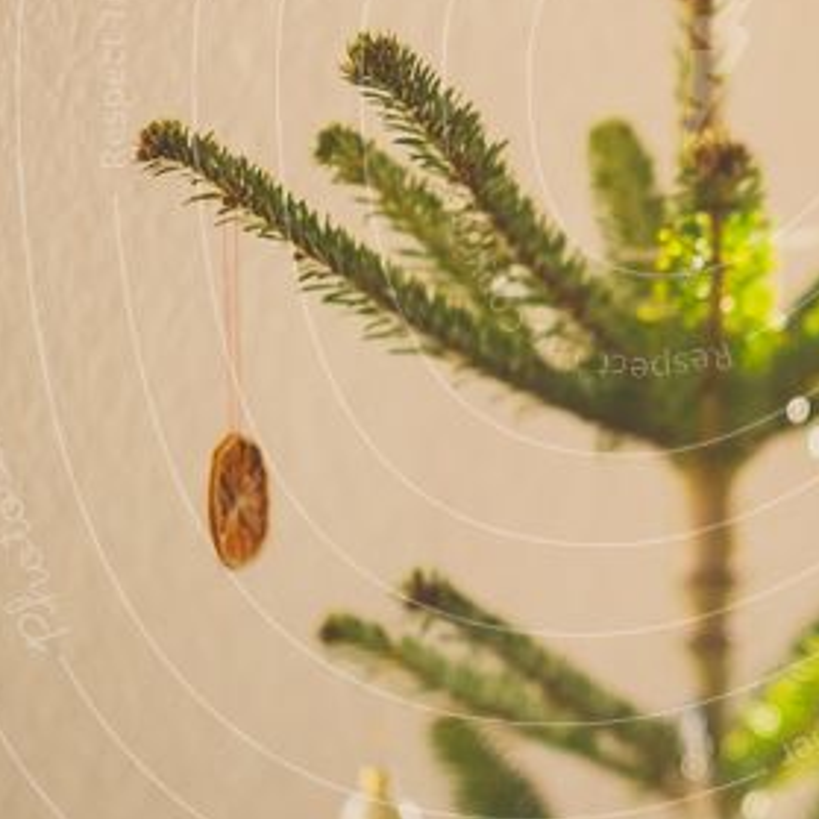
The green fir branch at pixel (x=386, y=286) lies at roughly 119.8 cm from the camera.
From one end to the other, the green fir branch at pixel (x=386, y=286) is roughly 21.1 cm.
